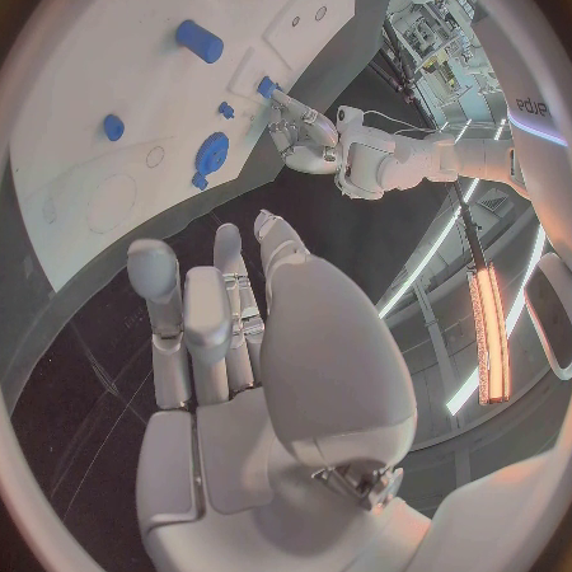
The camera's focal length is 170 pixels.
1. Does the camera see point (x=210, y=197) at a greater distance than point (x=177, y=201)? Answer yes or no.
Yes.
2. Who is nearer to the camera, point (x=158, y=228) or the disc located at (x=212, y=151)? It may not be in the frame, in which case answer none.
The disc located at (x=212, y=151).
